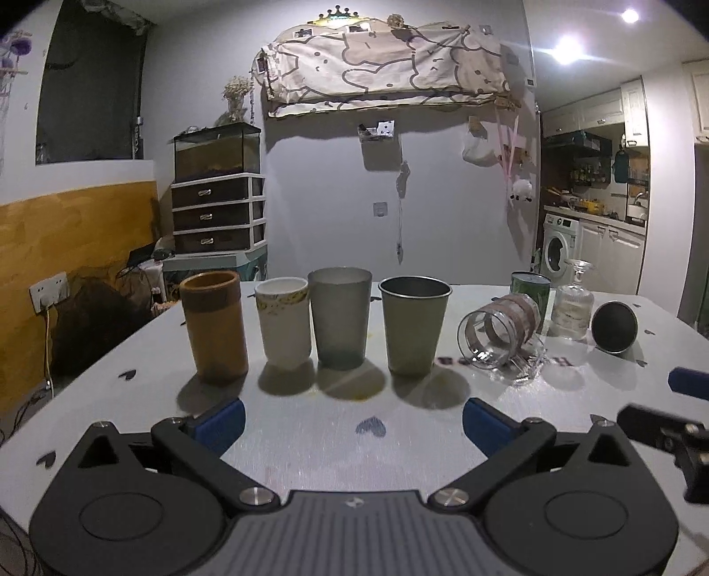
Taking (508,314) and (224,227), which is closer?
(508,314)

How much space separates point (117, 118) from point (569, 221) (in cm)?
315.2

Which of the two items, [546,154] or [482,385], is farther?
[546,154]

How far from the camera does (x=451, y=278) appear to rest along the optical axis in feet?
4.175

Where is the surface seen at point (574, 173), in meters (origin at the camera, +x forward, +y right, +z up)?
(2.570, 2.266, 1.540)

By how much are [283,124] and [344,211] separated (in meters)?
0.429

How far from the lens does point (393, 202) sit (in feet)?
3.895

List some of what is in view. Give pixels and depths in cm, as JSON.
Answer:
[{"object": "metal cup", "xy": [414, 325], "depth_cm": 34.3}, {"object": "grey tumbler", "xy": [339, 317], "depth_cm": 35.9}, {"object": "white paper cup", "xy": [284, 328], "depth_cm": 35.8}, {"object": "brown cup", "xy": [215, 325], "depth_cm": 32.9}]

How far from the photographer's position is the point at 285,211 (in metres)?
1.230

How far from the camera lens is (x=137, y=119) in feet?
3.385

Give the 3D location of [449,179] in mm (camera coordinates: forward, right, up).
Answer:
(1128, 359, 541)

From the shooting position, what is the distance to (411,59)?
0.925m

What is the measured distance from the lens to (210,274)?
36.4cm

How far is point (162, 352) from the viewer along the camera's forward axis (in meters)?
0.422

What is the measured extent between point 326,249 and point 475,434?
121.4 centimetres

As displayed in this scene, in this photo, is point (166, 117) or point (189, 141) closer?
point (189, 141)

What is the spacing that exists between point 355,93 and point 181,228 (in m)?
0.802

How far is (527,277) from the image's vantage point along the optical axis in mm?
485
